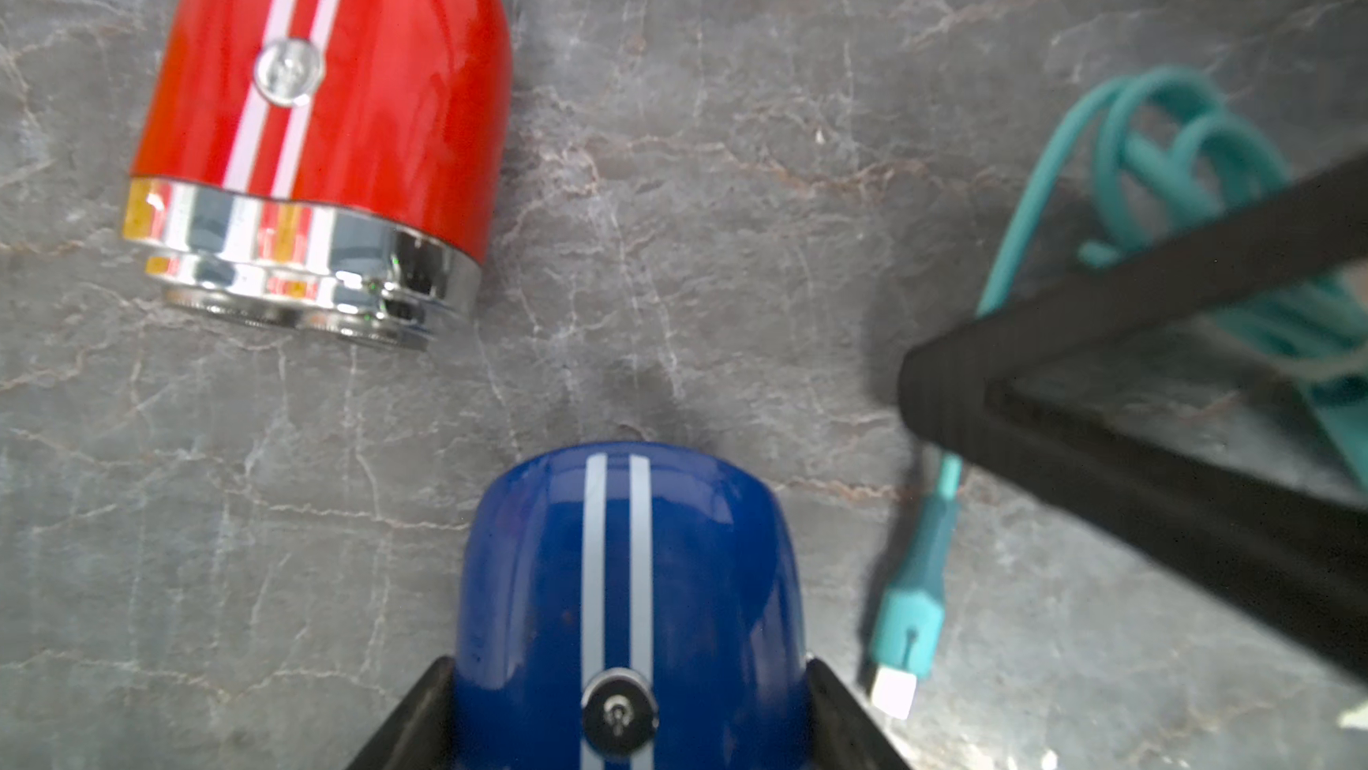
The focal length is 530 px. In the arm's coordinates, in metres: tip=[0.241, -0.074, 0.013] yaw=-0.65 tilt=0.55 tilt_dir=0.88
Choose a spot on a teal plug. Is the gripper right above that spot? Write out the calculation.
Teal plug: at (912, 616)
Going straight down, the gripper lands at: (630, 677)
Error right in the image ≈ 0.053 m
Error up in the image ≈ 0.009 m
Image right, in the arm's axes = (cos(yaw), sin(yaw)) = (cos(-0.65), sin(-0.65)) = (0.796, -0.605)
Image up, in the arm's axes = (-sin(yaw), cos(yaw)) = (0.605, 0.796)
Move = error right · image right + error up · image up = 0.053 · (0.796, -0.605) + 0.009 · (0.605, 0.796) = (0.048, -0.025) m
New position = tip + move = (0.241, -0.074) + (0.048, -0.025) = (0.289, -0.099) m
Distance to move = √(0.048² + (-0.025)²) = 0.054 m
Lined up (within 0.02 m)? 0.054 ≥ 0.02, so no
